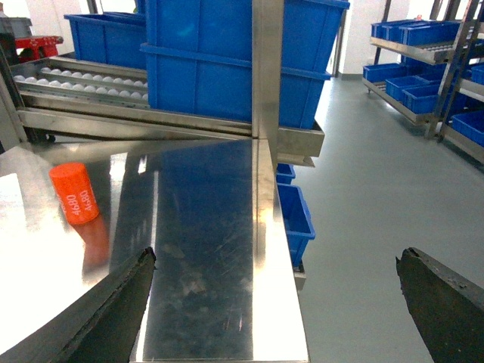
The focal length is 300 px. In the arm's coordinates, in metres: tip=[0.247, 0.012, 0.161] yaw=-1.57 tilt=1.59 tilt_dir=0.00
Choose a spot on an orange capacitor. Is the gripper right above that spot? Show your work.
Orange capacitor: at (74, 192)
Spot straight below the gripper: below the image
Offset right in the image ≈ -0.262 m
Offset up in the image ≈ 0.288 m
Image right, in the arm's axes = (cos(yaw), sin(yaw)) = (cos(-1.57), sin(-1.57)) = (0.001, -1.000)
Image up, in the arm's axes = (-sin(yaw), cos(yaw)) = (1.000, 0.001)
Move = offset right × image right + offset up × image up = -0.262 × (0.001, -1.000) + 0.288 × (1.000, 0.001) = (0.288, 0.262) m
Target = tip + move = (0.247, 0.012) + (0.288, 0.262) = (0.535, 0.274) m
Distance to move = √(0.288² + 0.262²) = 0.389 m
Lined up (within 0.02 m)? 0.389 ≥ 0.02, so no
